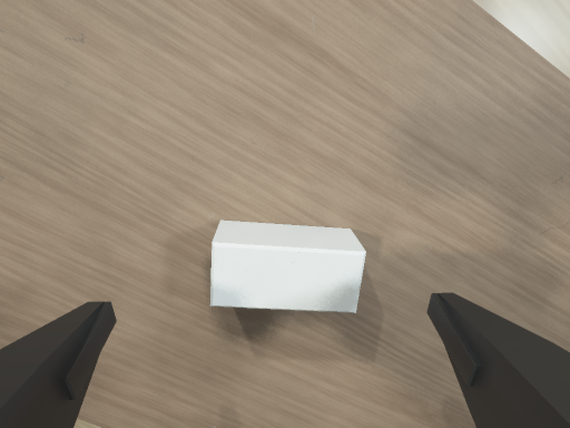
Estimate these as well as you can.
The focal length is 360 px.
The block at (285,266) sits 0.135 metres from the camera.
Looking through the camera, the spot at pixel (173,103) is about 0.143 metres away.
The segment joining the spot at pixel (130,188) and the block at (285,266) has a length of 0.075 metres.
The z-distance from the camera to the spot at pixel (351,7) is 0.136 metres.
